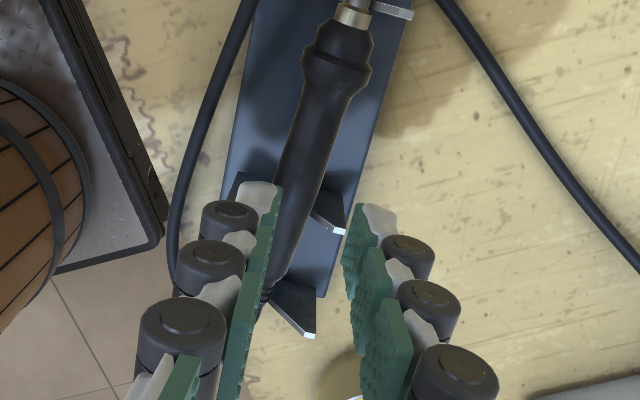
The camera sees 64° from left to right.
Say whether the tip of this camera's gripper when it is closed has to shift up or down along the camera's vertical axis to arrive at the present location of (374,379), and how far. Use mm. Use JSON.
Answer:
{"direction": "down", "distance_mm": 22}

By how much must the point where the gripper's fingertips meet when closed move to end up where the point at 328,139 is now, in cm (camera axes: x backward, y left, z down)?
(-3.7, -0.5, -3.7)

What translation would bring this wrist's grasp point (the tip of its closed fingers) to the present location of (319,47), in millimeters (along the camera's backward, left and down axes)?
(-23, -2, -66)

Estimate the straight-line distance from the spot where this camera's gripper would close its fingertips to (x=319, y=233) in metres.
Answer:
0.092

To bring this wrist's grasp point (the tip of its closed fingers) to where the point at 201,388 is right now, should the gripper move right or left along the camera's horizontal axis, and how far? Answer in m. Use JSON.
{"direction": "left", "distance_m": 0.018}

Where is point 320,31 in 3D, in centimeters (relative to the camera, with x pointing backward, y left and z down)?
(-17.1, 0.0, -5.6)

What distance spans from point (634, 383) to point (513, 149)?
0.152 metres

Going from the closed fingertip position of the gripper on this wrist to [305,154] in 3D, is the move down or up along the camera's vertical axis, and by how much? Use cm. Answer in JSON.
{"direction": "up", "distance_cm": 3.2}

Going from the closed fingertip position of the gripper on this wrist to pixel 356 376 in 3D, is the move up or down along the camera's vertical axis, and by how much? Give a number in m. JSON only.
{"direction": "down", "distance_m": 0.072}

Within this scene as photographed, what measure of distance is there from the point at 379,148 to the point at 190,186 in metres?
0.089

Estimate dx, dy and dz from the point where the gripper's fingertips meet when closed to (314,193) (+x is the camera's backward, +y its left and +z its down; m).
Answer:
(-0.048, 0.000, -0.018)

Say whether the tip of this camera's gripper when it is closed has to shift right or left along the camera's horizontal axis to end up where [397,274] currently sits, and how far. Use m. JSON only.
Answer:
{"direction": "right", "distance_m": 0.021}

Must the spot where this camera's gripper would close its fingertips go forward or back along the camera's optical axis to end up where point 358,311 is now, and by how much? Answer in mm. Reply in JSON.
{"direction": "back", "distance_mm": 18}

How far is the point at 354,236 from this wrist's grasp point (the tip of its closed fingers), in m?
0.014

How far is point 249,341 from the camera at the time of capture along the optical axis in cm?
9.9

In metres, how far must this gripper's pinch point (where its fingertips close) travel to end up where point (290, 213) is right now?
0.050

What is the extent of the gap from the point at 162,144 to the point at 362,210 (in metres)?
0.114

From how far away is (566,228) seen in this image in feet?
0.814

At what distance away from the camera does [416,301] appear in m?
0.113

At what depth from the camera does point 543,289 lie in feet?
0.857
